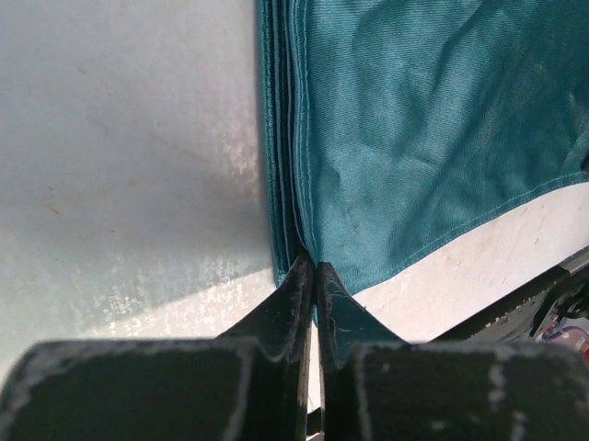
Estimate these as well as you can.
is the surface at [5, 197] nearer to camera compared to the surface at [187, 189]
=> Yes.
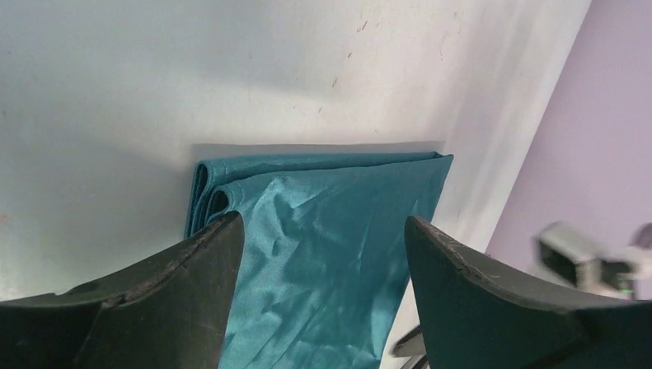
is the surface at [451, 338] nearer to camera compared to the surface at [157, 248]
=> Yes.
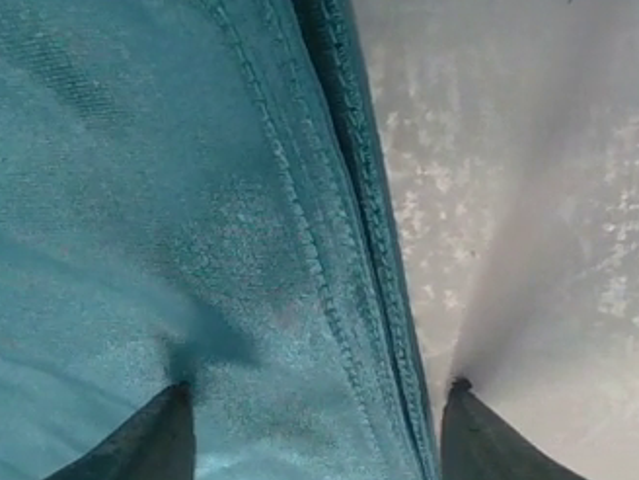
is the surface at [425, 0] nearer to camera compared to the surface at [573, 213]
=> Yes.
